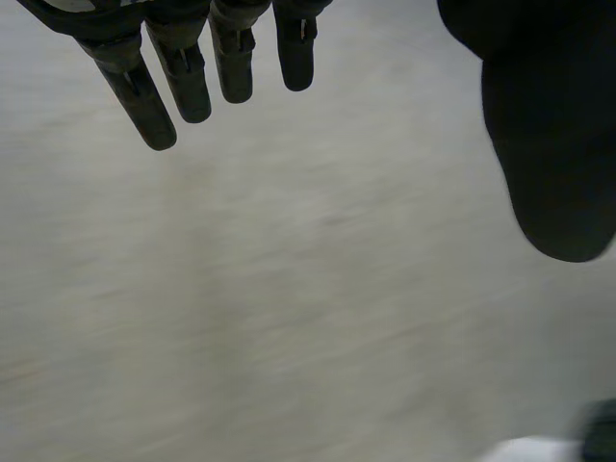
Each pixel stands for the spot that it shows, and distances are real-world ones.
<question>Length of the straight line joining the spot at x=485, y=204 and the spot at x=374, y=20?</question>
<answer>approx 63.0 cm</answer>
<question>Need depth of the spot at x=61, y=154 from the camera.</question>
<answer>It's about 58.1 cm away.</answer>
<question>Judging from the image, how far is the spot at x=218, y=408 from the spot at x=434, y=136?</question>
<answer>It's about 89.1 cm.</answer>
